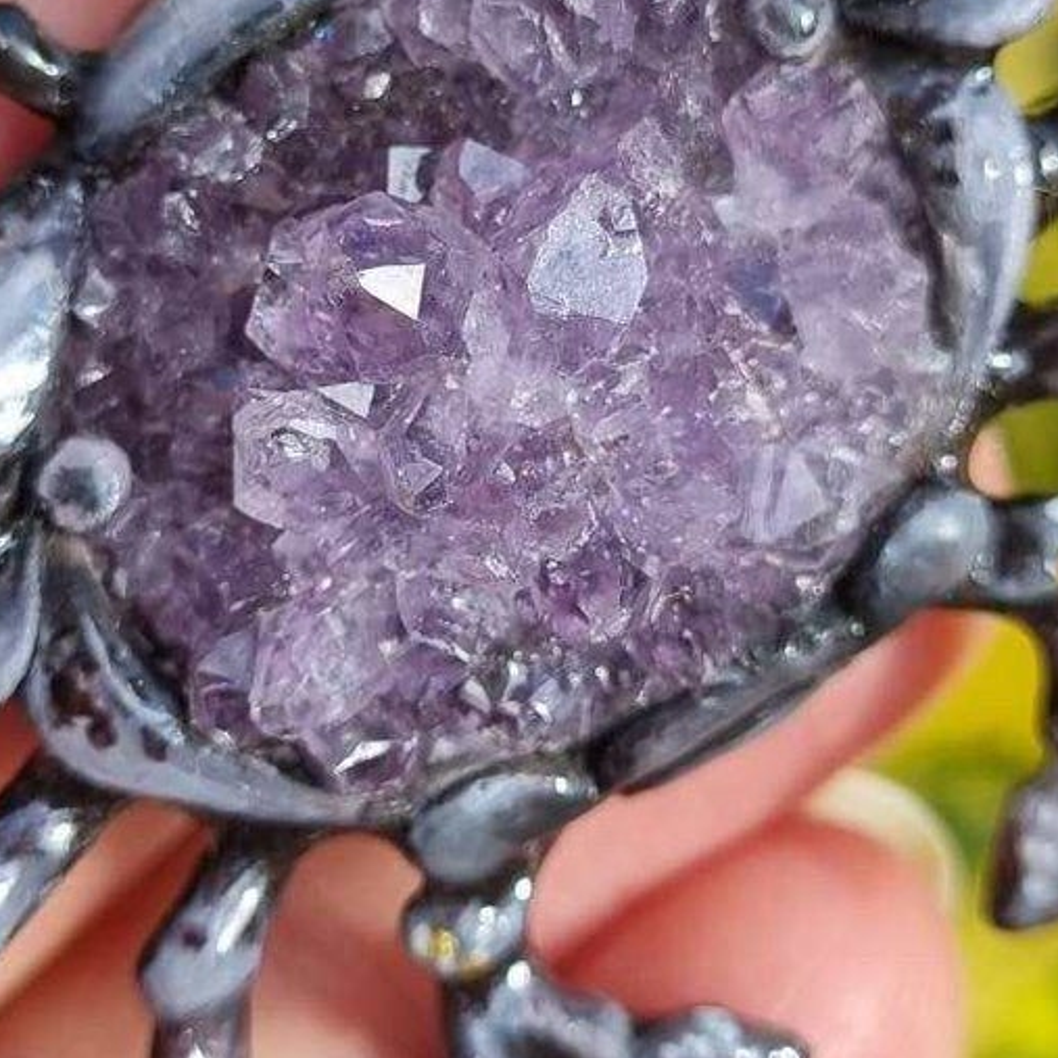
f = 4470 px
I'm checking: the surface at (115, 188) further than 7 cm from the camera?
yes

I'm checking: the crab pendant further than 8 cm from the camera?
yes

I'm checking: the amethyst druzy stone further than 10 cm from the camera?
yes

